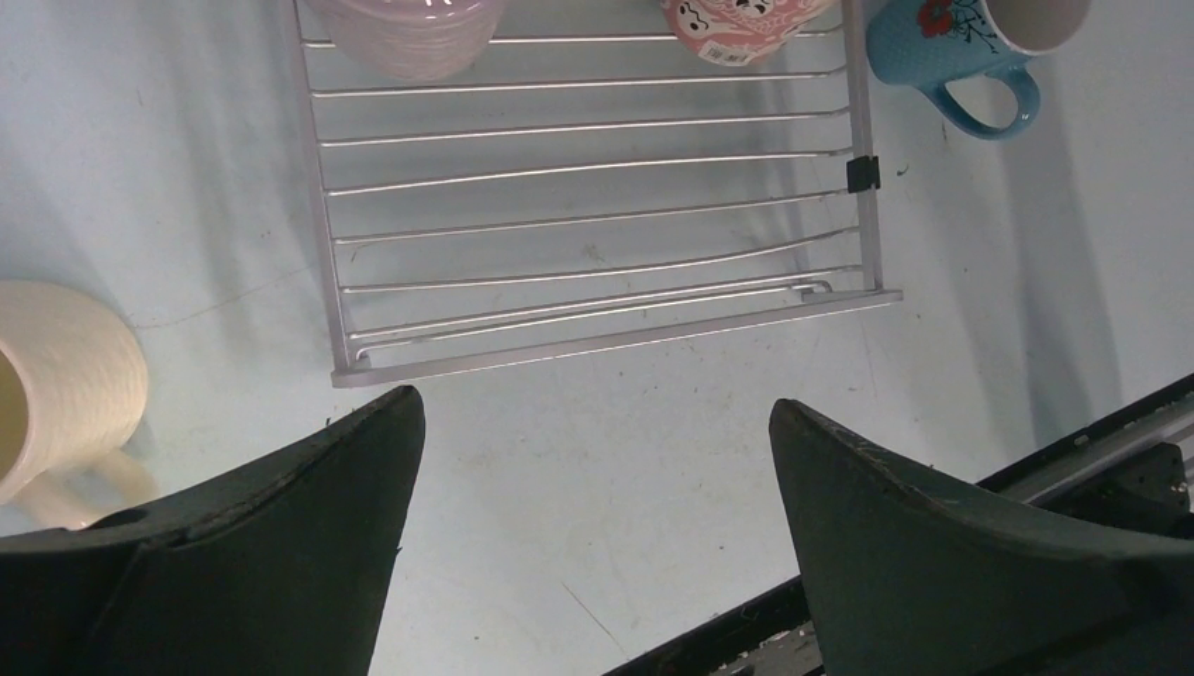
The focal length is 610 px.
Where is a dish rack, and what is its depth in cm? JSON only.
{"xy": [573, 204], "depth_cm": 37.1}
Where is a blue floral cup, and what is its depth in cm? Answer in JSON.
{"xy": [938, 41], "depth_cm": 35.1}
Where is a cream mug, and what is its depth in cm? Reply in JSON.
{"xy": [72, 362], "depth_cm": 25.8}
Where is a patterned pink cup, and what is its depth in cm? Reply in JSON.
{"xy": [735, 31], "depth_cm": 30.6}
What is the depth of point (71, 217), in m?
0.302
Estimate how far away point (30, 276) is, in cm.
30.0
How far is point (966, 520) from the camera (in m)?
0.074
